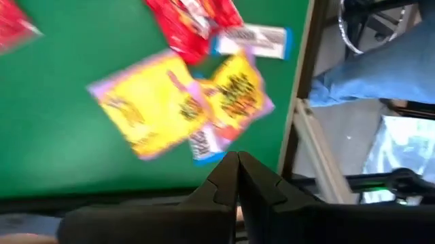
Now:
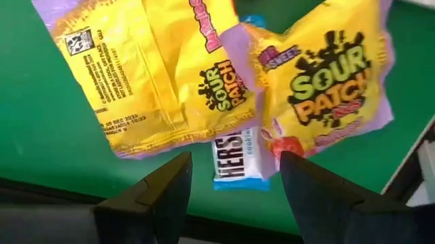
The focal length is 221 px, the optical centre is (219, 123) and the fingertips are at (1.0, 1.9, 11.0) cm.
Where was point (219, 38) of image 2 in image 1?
[185, 87]
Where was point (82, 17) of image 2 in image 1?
[115, 90]
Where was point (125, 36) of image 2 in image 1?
[137, 95]
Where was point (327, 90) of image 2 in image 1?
[237, 100]
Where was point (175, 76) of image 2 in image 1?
[167, 109]
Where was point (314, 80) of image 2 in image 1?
[230, 97]
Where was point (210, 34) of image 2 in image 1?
[179, 86]
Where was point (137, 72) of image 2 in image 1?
[147, 111]
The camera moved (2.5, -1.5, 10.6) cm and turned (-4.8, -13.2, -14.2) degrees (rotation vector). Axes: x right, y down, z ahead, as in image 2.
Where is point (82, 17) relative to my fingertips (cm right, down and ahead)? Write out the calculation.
Match in image 1: (115, 90)
Lens distortion: small
Without the rotation = (115, 90) rotated by (4.8, 13.2, 14.2) degrees = (183, 57)
Shift in x = 183 - 82 = 101 px
Pixels from centre = 183 - 219 = -36 px
Depth = (focal length * move right - pixels from centre * move ahead) / shift = (221 * 2.5 - (-36) * 10.6) / 101 = (552.5 - (-381.6)) / 101 = 934.1 / 101 = 9.2 cm
Right of the camera = (x - centre x) * depth / focal length = (82 - 219) * 9.2 / 221 = -5.7 cm
Down from the camera = (y - centre y) * depth / focal length = (17 - 123) * 9.2 / 221 = -4.4 cm
From the fingertips = (right, down, depth) - fingertips = (-5.7, -4.4, 9.2) - (1.0, 1.9, 11.0) = (-6.7, -6.3, -1.8) cm
Would closing now pinch that exact spot? no
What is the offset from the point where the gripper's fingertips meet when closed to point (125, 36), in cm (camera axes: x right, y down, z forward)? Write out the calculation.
Match in image 1: (137, 95)
Lens distortion: small
Without the rotation = (137, 95) rotated by (4.8, 13.2, 14.2) degrees = (201, 65)
Shift in x = 201 - 125 = 76 px
Pixels from centre = 201 - 219 = -18 px
Depth = (focal length * move right - pixels from centre * move ahead) / shift = (221 * 2.5 - (-18) * 10.6) / 76 = (552.5 - (-190.8)) / 76 = 743.3 / 76 = 9.8 cm
Right of the camera = (x - centre x) * depth / focal length = (125 - 219) * 9.8 / 221 = -4.2 cm
Down from the camera = (y - centre y) * depth / focal length = (36 - 123) * 9.8 / 221 = -3.9 cm
From the fingertips = (right, down, depth) - fingertips = (-4.2, -3.9, 9.8) - (1.0, 1.9, 11.0) = (-5.2, -5.8, -1.2) cm
Would closing now pinch that exact spot? no
